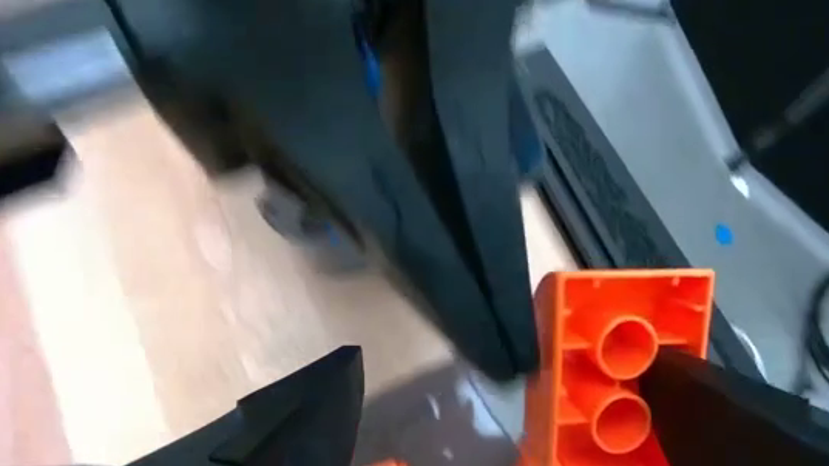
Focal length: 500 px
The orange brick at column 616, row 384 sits 2.3 centimeters from the gripper's fingertips.
